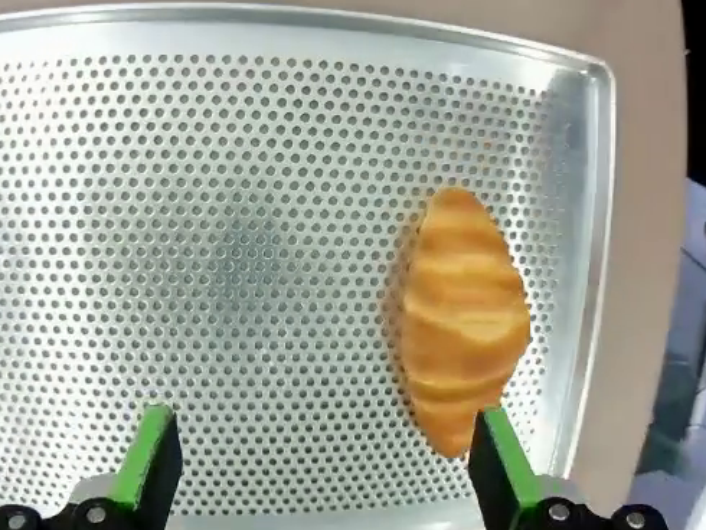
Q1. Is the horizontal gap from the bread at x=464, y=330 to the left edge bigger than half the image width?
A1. yes

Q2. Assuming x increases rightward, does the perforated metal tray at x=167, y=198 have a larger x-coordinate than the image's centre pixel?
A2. no

